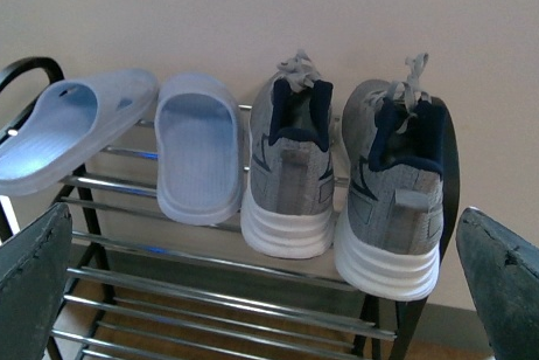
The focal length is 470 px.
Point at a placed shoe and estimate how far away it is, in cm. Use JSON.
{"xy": [287, 202], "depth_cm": 38.2}
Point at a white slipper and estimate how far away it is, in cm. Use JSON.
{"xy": [61, 133], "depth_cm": 46.9}
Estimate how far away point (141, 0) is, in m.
0.564
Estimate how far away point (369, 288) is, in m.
0.358
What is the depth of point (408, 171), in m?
0.333
